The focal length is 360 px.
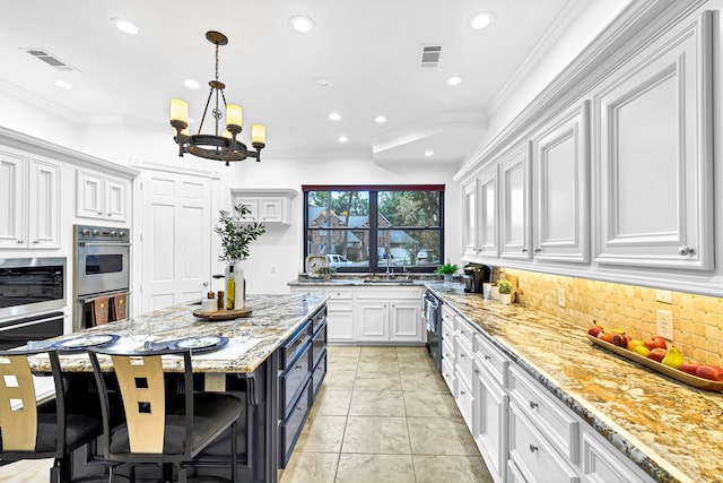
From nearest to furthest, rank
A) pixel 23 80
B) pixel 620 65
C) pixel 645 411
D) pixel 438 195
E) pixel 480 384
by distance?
pixel 645 411, pixel 620 65, pixel 480 384, pixel 23 80, pixel 438 195

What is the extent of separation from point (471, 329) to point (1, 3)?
152 inches

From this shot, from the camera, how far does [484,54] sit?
9.73 feet

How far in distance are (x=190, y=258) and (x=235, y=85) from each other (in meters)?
2.42

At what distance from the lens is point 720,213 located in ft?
3.41

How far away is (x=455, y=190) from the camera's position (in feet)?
18.9

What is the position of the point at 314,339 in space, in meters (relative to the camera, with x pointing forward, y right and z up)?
(3.12, -0.41, -0.85)

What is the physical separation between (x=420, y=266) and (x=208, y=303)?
3.90 m

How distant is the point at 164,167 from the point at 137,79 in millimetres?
1384

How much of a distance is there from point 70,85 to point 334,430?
4133 millimetres

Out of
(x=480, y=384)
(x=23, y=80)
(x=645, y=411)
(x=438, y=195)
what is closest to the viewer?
(x=645, y=411)

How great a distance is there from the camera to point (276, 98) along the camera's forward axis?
12.7 ft

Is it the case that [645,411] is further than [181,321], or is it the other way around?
[181,321]

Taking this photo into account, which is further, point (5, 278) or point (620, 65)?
point (5, 278)

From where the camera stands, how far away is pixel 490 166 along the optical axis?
3.22 m

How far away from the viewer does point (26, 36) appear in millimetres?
2781

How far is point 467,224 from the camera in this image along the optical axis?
4203 millimetres

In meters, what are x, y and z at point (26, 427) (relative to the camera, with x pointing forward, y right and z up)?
(1.48, -1.38, -0.76)

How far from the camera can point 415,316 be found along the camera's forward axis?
514 centimetres

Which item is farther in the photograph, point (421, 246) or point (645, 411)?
point (421, 246)

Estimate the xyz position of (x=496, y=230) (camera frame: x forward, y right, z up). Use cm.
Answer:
(304, 114, 10)

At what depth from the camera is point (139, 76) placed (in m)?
3.39

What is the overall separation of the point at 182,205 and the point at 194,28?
2.68m
